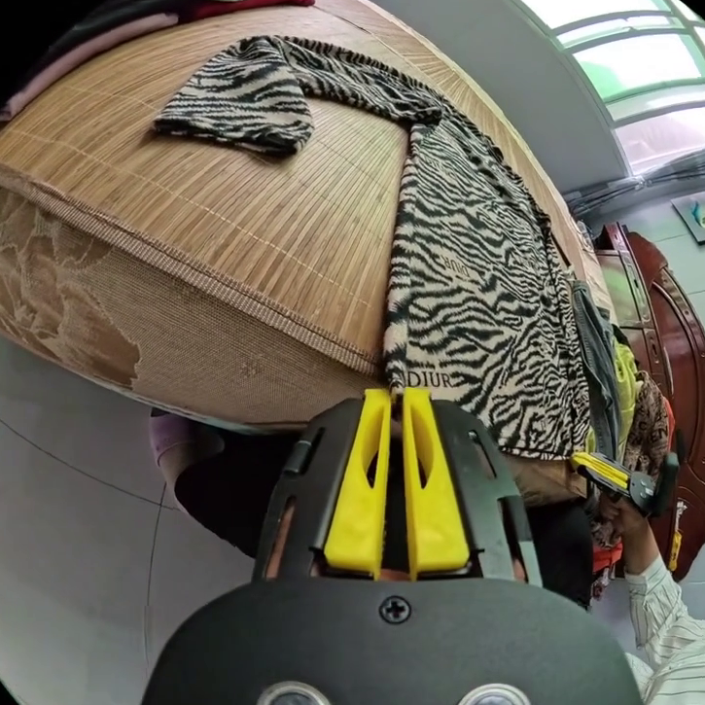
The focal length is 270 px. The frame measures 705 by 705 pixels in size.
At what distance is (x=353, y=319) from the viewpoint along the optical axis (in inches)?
8.67

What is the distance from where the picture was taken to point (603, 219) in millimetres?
1451

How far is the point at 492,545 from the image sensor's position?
5.2cm

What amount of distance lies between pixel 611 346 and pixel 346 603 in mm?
1045

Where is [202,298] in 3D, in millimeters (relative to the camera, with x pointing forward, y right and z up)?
(158, -92, 35)

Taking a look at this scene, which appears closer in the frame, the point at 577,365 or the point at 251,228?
the point at 251,228

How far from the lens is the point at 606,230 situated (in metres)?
1.444

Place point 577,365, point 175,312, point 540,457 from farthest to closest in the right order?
point 577,365
point 540,457
point 175,312

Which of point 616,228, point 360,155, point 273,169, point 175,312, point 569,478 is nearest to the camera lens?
point 175,312

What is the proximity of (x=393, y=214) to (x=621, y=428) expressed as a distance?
39.64 inches

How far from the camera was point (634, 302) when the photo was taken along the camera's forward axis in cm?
113.0

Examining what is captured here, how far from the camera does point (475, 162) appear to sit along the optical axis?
53.9 cm

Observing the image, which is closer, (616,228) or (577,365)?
(577,365)

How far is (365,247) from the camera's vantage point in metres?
0.251

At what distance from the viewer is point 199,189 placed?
16.8cm

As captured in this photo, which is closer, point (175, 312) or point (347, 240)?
point (175, 312)

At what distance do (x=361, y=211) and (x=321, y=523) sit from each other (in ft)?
0.898

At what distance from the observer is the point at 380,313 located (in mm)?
239

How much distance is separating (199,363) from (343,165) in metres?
0.243

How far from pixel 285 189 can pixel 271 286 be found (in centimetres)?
9.7

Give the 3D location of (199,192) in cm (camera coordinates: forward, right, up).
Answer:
(16.8, -11.2, 11.7)

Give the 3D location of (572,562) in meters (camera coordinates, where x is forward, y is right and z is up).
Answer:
(0.394, 0.530, -0.504)

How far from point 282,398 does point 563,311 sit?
780 mm
